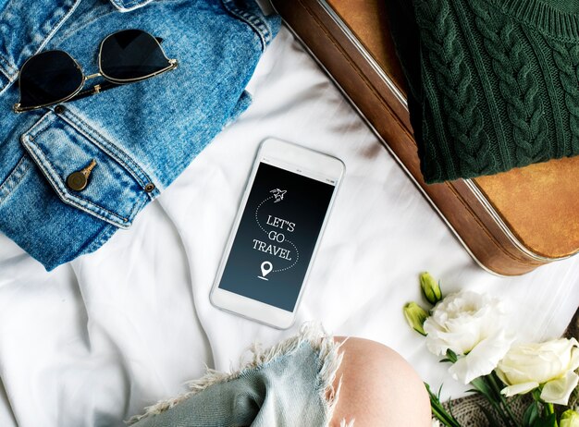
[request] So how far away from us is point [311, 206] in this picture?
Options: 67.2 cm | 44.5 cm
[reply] 67.2 cm
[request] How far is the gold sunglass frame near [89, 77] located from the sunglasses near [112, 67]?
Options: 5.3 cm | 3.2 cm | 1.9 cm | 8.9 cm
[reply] 1.9 cm
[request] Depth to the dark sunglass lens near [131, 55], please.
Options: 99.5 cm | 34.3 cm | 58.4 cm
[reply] 58.4 cm
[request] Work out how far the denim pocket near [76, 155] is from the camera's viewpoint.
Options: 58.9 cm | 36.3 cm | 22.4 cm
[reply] 58.9 cm
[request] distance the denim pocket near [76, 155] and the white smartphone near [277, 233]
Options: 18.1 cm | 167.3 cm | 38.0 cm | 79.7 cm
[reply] 18.1 cm
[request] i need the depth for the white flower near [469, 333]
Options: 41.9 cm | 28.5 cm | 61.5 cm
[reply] 61.5 cm
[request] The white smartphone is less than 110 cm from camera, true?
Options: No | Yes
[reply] Yes
